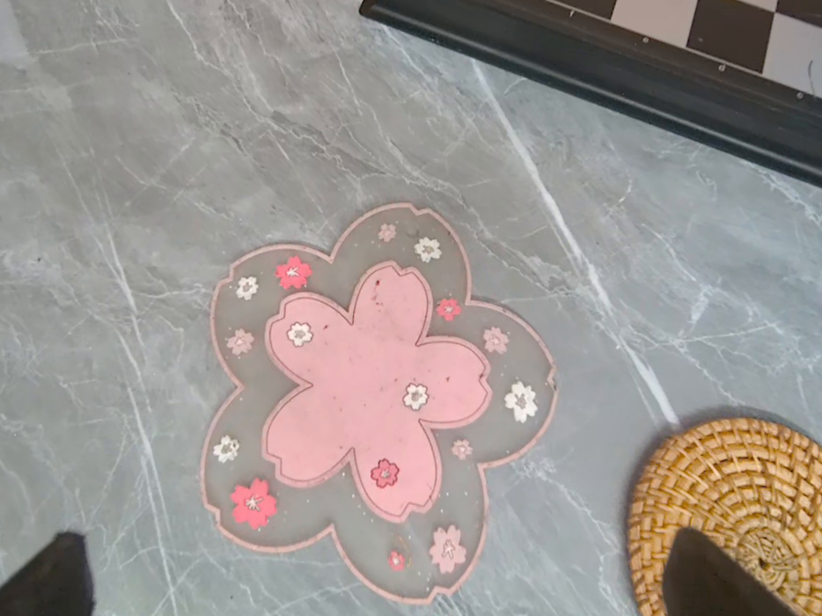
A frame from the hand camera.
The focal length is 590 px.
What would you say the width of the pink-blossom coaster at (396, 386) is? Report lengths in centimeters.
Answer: It's about 14 centimeters across.
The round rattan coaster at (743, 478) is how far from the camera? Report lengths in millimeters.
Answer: It's roughly 242 millimeters from the lens.
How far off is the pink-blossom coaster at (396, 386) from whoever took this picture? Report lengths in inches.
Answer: 10 inches from the camera.
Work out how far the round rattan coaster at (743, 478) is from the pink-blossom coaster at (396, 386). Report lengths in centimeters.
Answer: Approximately 15 centimeters.
